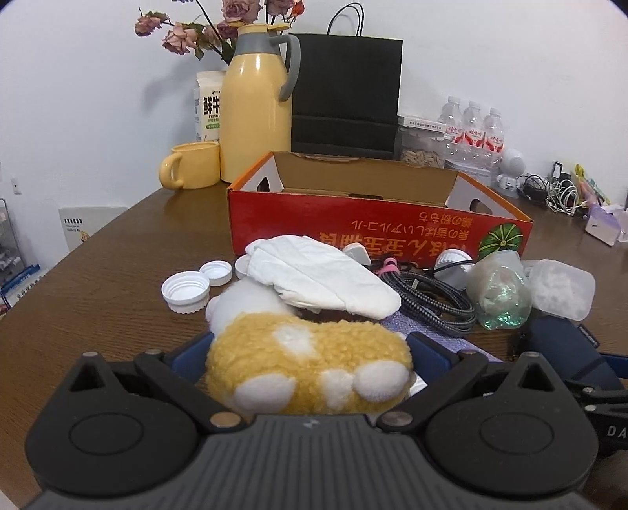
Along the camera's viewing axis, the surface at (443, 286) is 10in out.
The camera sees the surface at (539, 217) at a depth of 21in.
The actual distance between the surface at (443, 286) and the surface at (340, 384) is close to 7in.
